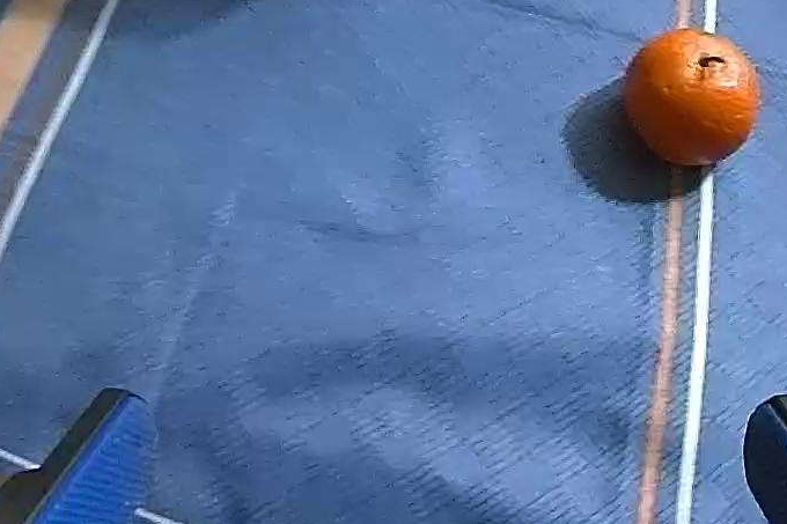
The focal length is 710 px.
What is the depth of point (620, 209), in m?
0.20
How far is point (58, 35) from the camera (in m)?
0.22
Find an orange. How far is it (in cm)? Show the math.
Pixel: (690, 96)
Edges: (645, 45), (739, 148)
Size in pixels = sqrt((739 - 645)^2 + (148 - 45)^2) = 139 px
Real size: about 3.9 cm
Distance from the camera = focal length * real size / size in pixels = 710 * 3.9 / 139 = 19.9 cm
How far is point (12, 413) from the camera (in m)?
0.16
